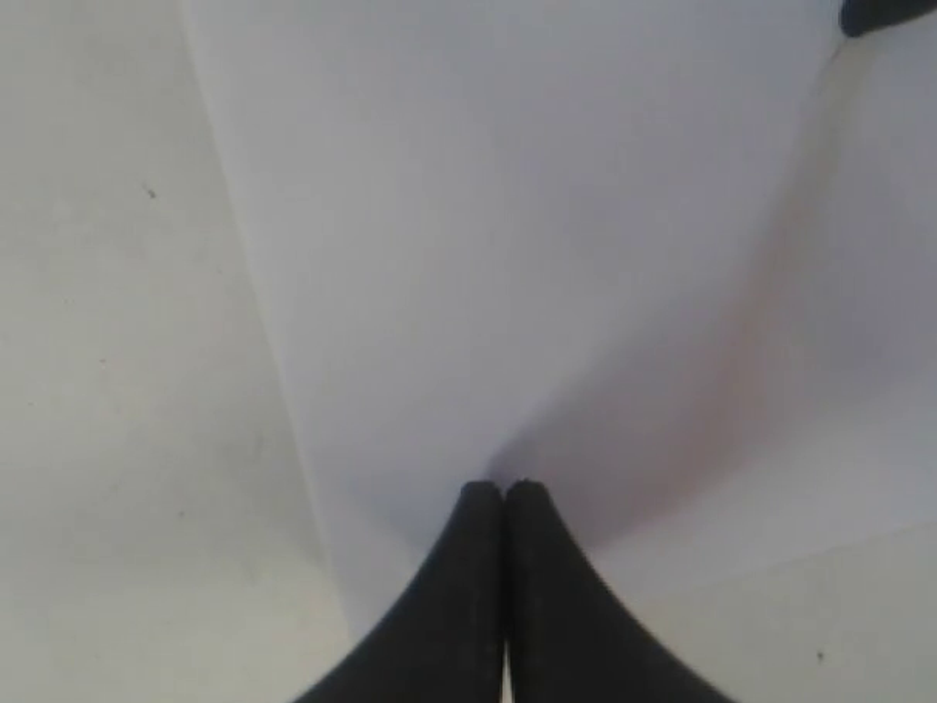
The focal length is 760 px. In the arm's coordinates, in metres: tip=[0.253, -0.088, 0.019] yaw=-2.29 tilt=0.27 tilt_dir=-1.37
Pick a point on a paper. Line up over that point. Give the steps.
Paper: pixel (558, 243)
Going straight down, the gripper lands at: (494, 523)
Offset right in the image ≈ 0.010 m
Offset up in the image ≈ 0.046 m
Image right, in the arm's axes = (cos(yaw), sin(yaw)) = (cos(-2.29), sin(-2.29)) = (-0.659, -0.752)
Image up, in the arm's axes = (-sin(yaw), cos(yaw)) = (0.752, -0.659)
Move = offset right × image right + offset up × image up = 0.010 × (-0.659, -0.752) + 0.046 × (0.752, -0.659) = (0.028, -0.038) m
New position = tip + move = (0.253, -0.088) + (0.028, -0.038) = (0.281, -0.126) m
Length of the move = √(0.028² + (-0.038)²) = 0.047 m
Lined up to begin with (within 0.02 m)? 0.047 ≥ 0.02, so no
